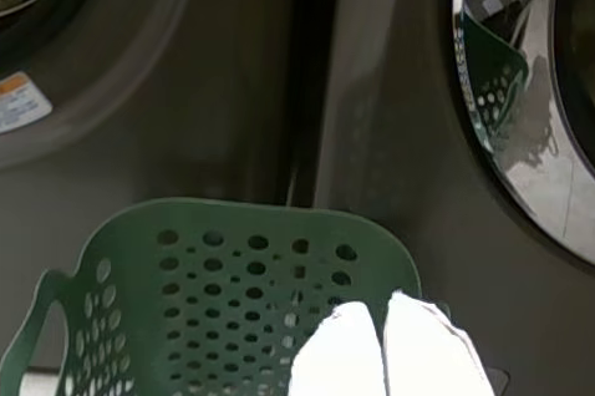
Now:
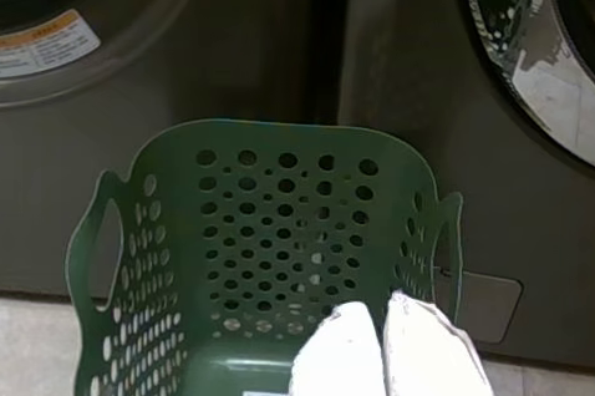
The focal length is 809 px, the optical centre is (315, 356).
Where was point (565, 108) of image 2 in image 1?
[556, 196]
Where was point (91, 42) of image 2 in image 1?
[42, 108]
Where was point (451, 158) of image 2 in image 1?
[436, 246]
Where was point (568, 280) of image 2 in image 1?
[558, 373]
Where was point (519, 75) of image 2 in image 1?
[509, 162]
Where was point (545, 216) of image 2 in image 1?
[537, 308]
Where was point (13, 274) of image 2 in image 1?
out of view
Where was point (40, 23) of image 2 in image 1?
out of view
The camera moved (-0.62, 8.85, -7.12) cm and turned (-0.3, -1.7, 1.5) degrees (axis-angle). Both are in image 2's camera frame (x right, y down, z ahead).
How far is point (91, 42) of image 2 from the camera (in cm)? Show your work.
Same point in image 1: (42, 108)
Lens distortion: small
Without the rotation = (42, 108) rotated by (0.3, 1.7, -1.5) degrees = (62, 113)
Shift in y = 113 - 42 = 71 px
Pixels from centre = 113 - 356 = -243 px
Depth = (focal length × move down - pixels from centre × move ahead) / shift = (809 × 8.85 - (-243) × (-7.12)) / 71 = (7159.65 - 1730.16) / 71 = 5429.49 / 71 = 76.5 cm
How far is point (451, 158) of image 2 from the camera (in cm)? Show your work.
Same point in image 1: (436, 246)
Lens distortion: small
Without the rotation = (436, 246) rotated by (0.3, 1.7, -1.5) degrees = (458, 238)
Shift in y = 238 - 158 = 80 px
Pixels from centre = 238 - 356 = -118 px
Depth = (focal length × move down - pixels from centre × move ahead) / shift = (809 × 8.85 - (-118) × (-7.12)) / 80 = (7159.65 - 840.16) / 80 = 6319.49 / 80 = 79.0 cm
